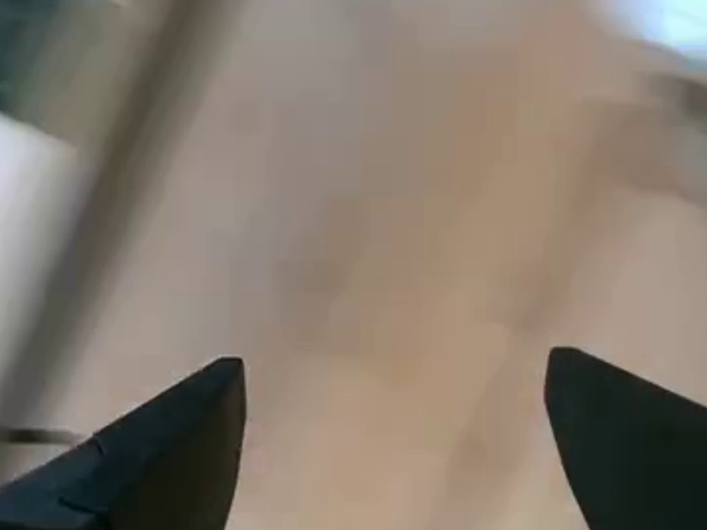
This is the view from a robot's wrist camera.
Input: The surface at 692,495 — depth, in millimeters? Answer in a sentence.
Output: The z-distance from the camera to the surface at 692,495 is 70mm.
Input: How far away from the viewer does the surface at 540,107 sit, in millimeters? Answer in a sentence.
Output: In camera coordinates, the surface at 540,107 has a depth of 294mm.
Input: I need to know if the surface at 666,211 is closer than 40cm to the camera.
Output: yes
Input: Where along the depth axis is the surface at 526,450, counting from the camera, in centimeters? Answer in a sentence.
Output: Relative to the camera, the surface at 526,450 sits at a depth of 24.8cm.
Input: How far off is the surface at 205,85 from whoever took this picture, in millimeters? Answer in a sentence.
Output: Along the camera's viewing axis, the surface at 205,85 is 507mm out.
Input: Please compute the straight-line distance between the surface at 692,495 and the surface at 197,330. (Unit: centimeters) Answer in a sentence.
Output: In the real scene, the surface at 692,495 and the surface at 197,330 are separated by 36.9cm, point to point.
